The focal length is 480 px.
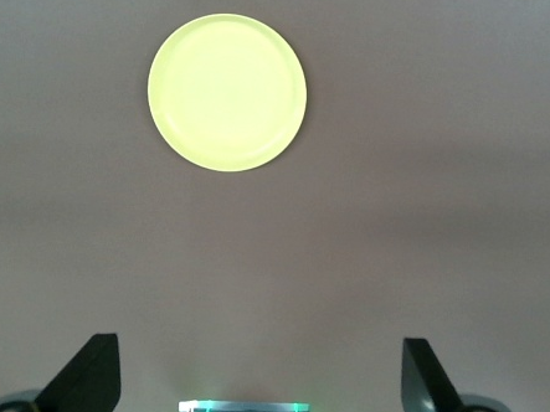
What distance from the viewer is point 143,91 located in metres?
0.574

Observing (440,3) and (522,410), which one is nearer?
(440,3)

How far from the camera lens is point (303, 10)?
1.769 ft

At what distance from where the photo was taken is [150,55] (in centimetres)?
55.9

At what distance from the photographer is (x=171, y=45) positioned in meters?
0.546

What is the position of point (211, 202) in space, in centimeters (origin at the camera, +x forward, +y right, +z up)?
(62.4, -8.1, 0.5)

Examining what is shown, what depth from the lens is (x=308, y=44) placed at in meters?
0.552

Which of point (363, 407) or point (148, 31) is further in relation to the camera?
point (363, 407)

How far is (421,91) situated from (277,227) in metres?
0.251

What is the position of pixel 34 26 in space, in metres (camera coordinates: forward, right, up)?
(0.548, -0.276, 0.206)

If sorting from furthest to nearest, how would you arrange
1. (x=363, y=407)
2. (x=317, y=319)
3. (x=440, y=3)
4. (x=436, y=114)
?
1. (x=363, y=407)
2. (x=317, y=319)
3. (x=436, y=114)
4. (x=440, y=3)

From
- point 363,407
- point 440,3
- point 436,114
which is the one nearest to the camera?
point 440,3

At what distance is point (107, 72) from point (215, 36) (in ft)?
0.445

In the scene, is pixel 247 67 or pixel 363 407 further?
pixel 363 407

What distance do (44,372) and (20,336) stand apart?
6.6 centimetres

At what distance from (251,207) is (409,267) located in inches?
9.07

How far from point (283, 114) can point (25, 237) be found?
37.3cm

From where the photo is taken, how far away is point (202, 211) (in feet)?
2.060

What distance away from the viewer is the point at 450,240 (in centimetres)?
64.0

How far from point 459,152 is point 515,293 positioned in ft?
0.757

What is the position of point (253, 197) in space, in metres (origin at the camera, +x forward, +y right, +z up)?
(0.621, -0.027, 0.011)

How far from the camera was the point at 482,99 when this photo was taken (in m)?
0.573

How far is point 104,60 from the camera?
0.561 metres
